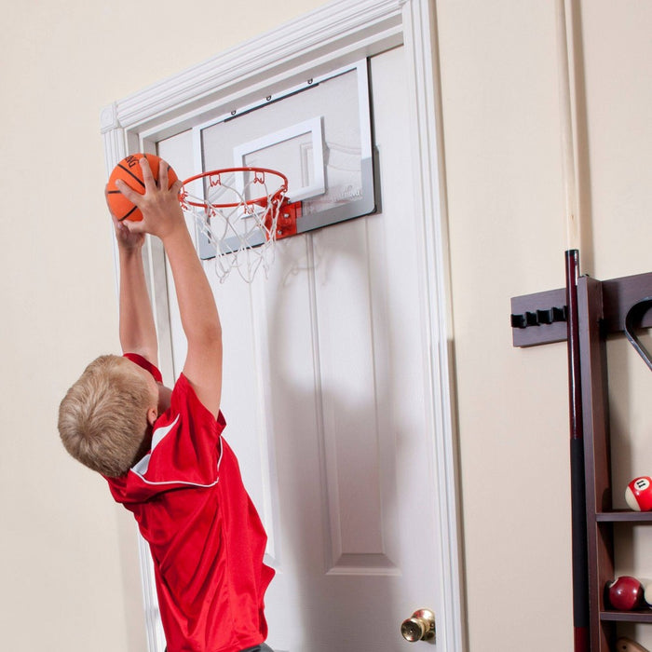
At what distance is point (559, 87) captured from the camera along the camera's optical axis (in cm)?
142

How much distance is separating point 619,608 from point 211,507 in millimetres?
705

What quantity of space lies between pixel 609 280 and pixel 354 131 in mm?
742

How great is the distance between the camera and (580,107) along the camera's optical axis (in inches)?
56.2

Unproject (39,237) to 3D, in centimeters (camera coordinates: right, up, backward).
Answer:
(-89, 28, -251)

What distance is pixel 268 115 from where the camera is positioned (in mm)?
2025

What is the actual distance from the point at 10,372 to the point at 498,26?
1877 millimetres

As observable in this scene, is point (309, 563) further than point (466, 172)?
Yes

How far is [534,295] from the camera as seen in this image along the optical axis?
4.78 ft

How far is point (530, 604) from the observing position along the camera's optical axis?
4.85 ft

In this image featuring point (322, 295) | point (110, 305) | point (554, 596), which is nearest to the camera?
point (554, 596)

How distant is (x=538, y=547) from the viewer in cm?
147

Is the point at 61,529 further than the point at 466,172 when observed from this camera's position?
Yes

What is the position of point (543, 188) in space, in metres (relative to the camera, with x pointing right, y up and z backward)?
(0.40, 0.25, -1.48)

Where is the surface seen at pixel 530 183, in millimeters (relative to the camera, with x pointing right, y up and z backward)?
(381, 266, -1497)

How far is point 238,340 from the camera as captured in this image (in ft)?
6.82

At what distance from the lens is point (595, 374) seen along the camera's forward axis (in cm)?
132

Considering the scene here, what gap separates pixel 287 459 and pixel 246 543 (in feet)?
1.46

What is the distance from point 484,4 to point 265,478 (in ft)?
3.93

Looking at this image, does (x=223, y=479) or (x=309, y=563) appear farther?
(x=309, y=563)

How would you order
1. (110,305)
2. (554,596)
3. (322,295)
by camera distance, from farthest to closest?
(110,305), (322,295), (554,596)

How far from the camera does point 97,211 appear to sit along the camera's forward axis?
2336 mm

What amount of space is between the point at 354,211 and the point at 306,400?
0.47 m
